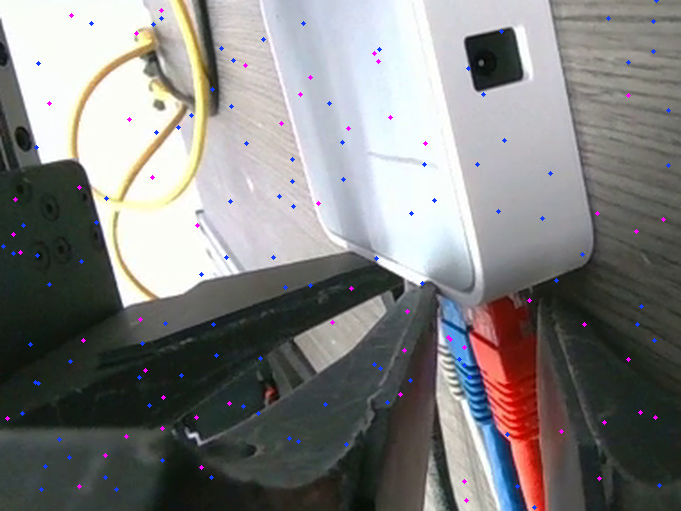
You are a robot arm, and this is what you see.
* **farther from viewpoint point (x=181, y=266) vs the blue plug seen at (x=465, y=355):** Point (x=181, y=266).
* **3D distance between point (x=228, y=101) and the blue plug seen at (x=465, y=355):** 317 mm.
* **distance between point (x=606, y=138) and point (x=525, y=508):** 86 mm.
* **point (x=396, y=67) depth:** 129 mm.
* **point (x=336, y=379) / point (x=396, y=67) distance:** 56 mm.
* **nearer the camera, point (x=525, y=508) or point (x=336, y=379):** Point (x=336, y=379).
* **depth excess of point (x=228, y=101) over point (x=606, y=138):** 329 mm.
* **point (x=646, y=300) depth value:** 118 mm.
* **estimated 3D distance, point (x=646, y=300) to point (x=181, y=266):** 794 mm.
